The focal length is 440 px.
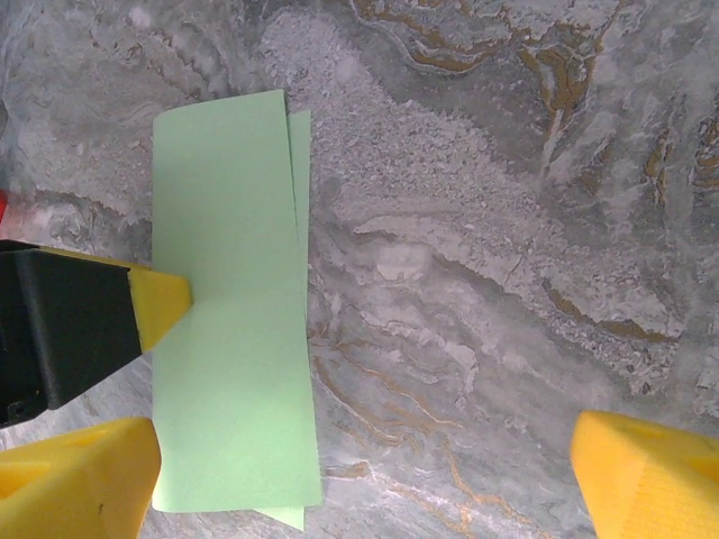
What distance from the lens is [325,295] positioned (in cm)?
19.8

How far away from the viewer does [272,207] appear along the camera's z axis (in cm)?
21.9

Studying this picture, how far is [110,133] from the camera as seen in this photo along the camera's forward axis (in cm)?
32.0

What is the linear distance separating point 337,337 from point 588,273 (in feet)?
0.338

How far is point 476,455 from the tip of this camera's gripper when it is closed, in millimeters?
81

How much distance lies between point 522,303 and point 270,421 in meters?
0.134

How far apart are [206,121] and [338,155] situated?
0.104 m

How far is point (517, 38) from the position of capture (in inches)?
6.08

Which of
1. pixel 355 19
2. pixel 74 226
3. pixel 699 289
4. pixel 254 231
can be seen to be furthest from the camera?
pixel 74 226

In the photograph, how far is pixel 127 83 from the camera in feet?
1.015

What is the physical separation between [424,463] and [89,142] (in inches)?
13.34

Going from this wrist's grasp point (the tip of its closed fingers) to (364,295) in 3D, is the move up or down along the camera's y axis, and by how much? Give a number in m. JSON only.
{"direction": "up", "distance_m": 0.024}

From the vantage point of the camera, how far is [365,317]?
0.186m

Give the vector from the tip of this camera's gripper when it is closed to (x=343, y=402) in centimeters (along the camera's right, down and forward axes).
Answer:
(-0.9, 2.2, 9.7)

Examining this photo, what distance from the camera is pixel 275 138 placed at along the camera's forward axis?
0.724 ft

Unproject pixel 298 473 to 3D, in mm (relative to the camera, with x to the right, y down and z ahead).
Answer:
(-29, 94, 203)

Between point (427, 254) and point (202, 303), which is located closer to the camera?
point (427, 254)

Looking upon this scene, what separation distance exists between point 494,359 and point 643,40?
0.111 m

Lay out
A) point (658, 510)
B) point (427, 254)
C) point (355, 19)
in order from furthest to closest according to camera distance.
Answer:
point (355, 19) → point (427, 254) → point (658, 510)

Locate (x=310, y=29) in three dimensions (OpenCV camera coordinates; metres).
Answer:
(-0.024, -0.116, 0.211)

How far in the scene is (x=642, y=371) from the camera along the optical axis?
0.129m

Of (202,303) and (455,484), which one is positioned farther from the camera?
(202,303)

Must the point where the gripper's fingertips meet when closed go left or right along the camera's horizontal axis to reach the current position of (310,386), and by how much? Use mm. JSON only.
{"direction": "left", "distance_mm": 24}

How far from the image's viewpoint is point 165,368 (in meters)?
0.264

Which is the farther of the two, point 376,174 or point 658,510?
point 376,174

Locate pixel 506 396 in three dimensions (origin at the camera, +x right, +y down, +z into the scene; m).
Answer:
(0.050, 0.044, 0.151)
